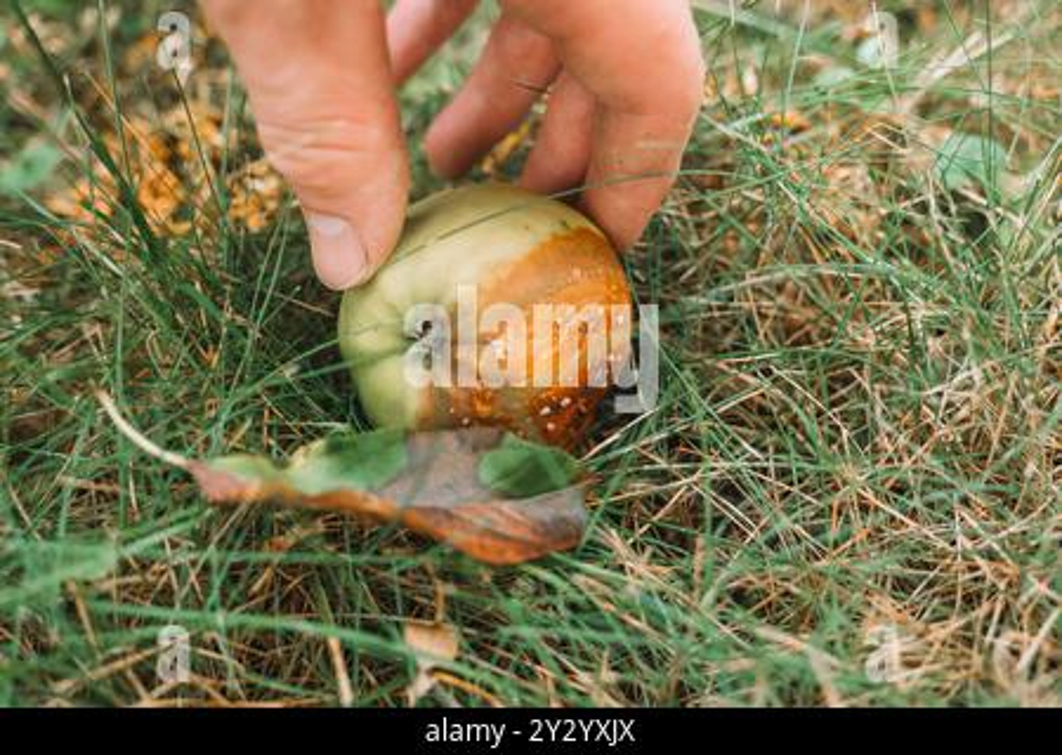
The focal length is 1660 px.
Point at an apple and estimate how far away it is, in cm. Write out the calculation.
Position in the image: (492, 319)
Endpoints: (341, 348), (628, 291)
Size in the image = sqrt((628 - 341)**2 + (348 - 291)**2) = 293 px
Physical size ~ 5.5 cm
Distance = focal length * physical size / size in the image = 1660 * 5.5 / 293 = 31.2 cm
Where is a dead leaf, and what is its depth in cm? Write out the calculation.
Position in the image: (423, 489)
Endpoints: (187, 465), (584, 508)
Size in the image = sqrt((584 - 187)**2 + (508 - 465)**2) = 399 px
Physical size ~ 7.0 cm
Distance = focal length * physical size / size in the image = 1660 * 7.0 / 399 = 29.1 cm
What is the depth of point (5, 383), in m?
0.327
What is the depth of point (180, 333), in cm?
33.3
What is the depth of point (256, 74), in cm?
28.2
